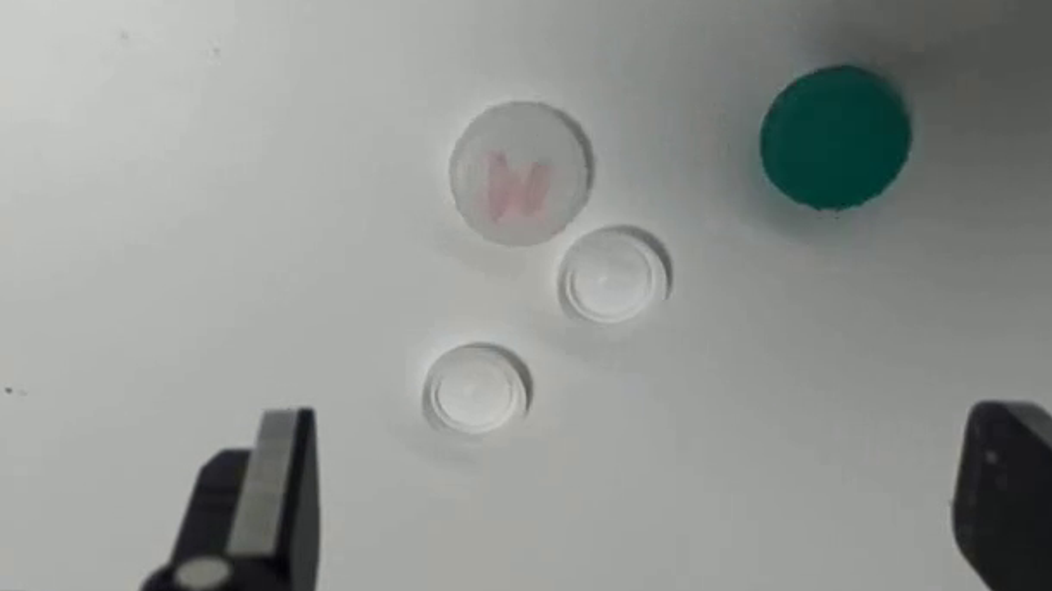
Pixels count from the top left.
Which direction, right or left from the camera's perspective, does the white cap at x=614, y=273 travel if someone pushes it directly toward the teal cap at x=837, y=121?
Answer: right
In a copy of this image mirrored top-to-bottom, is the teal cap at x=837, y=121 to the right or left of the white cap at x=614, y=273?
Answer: right
